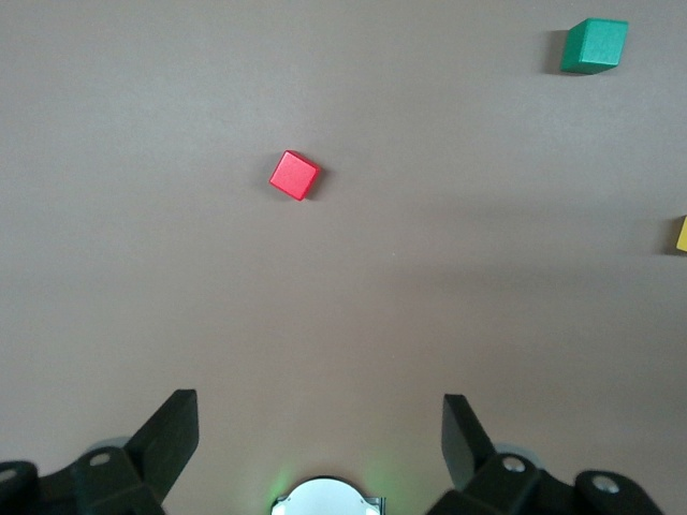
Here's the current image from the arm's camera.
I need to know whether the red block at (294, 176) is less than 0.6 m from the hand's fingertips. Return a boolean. true
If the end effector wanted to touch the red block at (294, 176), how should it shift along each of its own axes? 0.058 m left, 0.140 m up, 0.390 m forward
